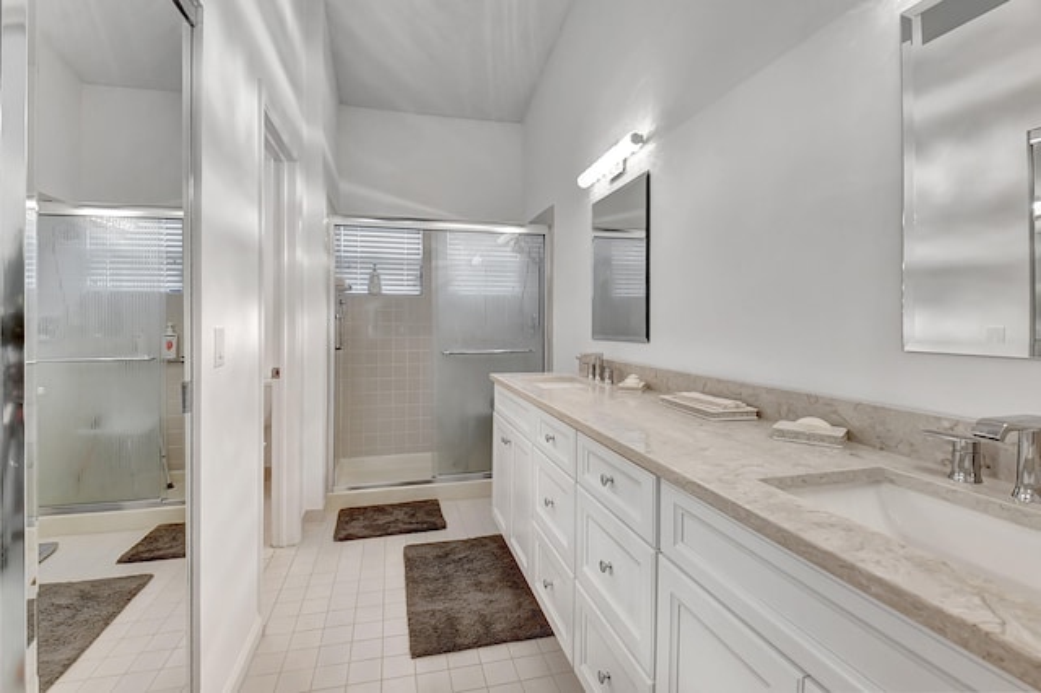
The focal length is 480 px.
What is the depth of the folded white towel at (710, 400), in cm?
152.5
